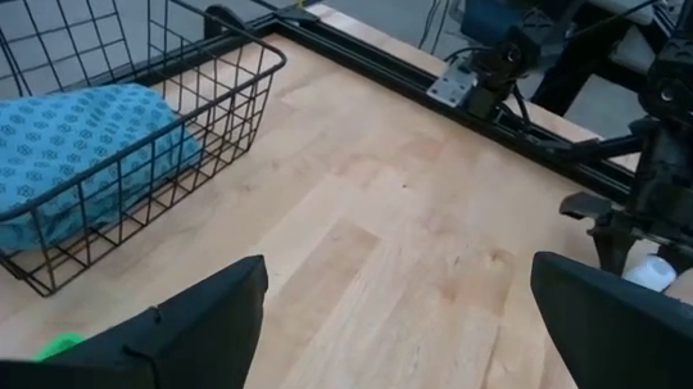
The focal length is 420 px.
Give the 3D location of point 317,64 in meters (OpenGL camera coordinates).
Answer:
(-0.045, 0.207, -0.666)

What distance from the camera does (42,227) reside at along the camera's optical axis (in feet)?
1.023

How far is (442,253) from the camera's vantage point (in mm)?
442

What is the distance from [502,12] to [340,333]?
2238mm

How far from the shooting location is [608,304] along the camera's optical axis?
76 mm

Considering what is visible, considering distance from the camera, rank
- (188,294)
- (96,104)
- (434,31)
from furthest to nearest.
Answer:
(434,31)
(96,104)
(188,294)

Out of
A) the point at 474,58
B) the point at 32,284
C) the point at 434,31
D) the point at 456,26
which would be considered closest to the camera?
the point at 32,284

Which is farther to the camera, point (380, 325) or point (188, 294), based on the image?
point (380, 325)

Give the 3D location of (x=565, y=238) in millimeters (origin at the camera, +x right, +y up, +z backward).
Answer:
(272, -54, -503)

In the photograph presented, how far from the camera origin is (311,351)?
13.28 inches

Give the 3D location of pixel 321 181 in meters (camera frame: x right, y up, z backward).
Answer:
(-0.028, 0.015, -0.479)

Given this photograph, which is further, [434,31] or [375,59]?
[434,31]

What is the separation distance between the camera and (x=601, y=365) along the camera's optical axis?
3.11 inches

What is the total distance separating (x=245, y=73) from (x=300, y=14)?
205 millimetres

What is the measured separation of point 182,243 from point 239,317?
0.321 m

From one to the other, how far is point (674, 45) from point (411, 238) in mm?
340

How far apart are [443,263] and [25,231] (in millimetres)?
356

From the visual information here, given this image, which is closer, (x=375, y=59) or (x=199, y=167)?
(x=199, y=167)

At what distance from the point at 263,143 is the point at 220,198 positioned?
0.104m

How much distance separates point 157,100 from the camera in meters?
0.422

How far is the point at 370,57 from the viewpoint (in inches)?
27.49

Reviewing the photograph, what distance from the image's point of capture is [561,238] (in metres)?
0.501

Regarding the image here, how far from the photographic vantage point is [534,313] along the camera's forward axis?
1.346 feet
